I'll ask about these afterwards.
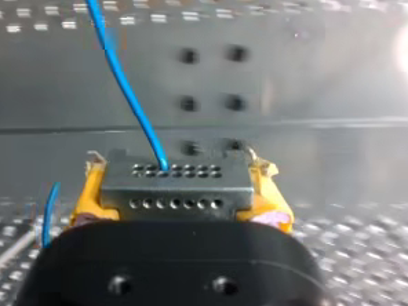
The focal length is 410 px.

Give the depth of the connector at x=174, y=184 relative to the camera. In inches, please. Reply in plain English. Looks like 4.6 inches.
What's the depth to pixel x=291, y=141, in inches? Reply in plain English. It's roughly 10.7 inches from the lens.
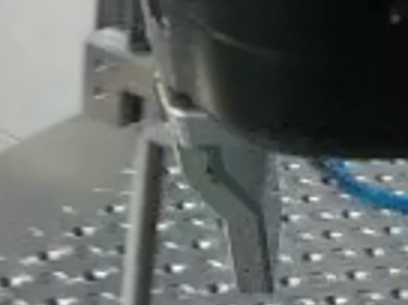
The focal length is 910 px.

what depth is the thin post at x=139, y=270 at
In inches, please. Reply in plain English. Around 10.0 inches.
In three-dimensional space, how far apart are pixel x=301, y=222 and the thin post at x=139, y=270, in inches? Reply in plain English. Around 5.8 inches.
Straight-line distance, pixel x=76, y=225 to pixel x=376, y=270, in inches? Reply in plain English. Approximately 4.8 inches.
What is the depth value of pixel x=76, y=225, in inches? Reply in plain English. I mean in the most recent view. I'd estimate 14.7 inches.
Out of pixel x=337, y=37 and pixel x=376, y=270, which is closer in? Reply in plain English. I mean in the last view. The closer one is pixel x=337, y=37.
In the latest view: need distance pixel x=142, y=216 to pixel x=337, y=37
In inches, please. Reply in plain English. My estimate is 6.6 inches.
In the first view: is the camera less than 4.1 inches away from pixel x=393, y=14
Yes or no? No
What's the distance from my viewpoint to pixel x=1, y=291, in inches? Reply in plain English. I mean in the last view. 13.2 inches from the camera.
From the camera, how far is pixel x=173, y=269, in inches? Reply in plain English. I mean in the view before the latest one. 3.0 inches.
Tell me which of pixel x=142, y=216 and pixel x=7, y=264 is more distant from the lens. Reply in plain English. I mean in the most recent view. pixel x=7, y=264
